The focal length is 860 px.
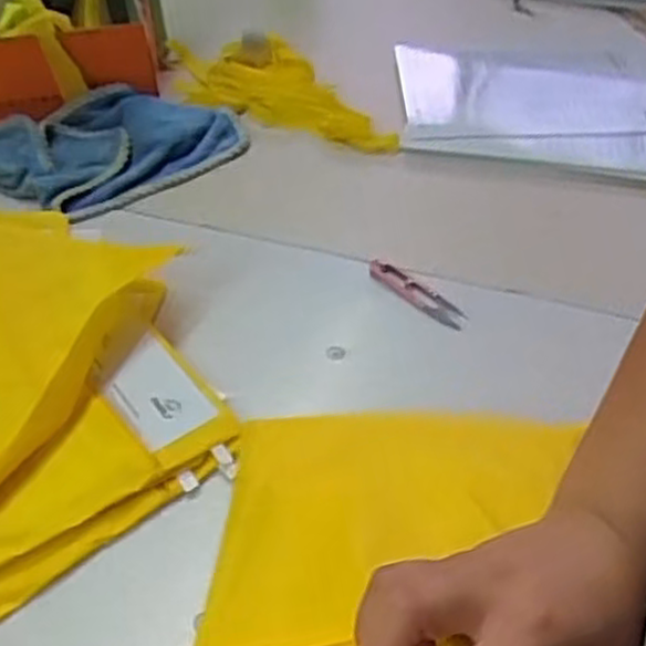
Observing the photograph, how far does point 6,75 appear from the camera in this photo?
0.869 metres

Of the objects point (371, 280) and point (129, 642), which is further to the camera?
point (371, 280)

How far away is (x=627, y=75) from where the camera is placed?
109.3 centimetres

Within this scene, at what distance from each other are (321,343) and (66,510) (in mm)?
239

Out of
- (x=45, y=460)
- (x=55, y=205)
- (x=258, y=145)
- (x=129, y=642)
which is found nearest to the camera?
(x=129, y=642)

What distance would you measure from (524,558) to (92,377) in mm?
385

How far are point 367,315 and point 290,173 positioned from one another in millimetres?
237

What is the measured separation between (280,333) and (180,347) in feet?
0.269

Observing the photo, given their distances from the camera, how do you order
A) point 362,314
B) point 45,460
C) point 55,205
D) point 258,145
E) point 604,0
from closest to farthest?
1. point 45,460
2. point 362,314
3. point 55,205
4. point 258,145
5. point 604,0

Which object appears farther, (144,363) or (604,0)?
(604,0)

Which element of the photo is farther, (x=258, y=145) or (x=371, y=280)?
(x=258, y=145)

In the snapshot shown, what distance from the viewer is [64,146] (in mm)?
909

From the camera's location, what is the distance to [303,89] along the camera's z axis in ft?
3.367

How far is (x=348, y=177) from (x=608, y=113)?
1.084ft

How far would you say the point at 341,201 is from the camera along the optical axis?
0.867 meters

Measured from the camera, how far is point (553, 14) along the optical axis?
1.209m

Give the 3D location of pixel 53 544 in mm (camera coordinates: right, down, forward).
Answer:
(-174, 143, 554)

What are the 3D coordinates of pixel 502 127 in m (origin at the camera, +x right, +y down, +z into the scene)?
(0.197, -0.215, 0.937)

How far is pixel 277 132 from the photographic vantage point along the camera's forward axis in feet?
3.065

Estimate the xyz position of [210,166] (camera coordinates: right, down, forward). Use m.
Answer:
(-0.118, -0.165, 0.902)

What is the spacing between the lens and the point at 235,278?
0.760m

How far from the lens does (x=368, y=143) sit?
3.046 ft

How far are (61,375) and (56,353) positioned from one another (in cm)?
2.8
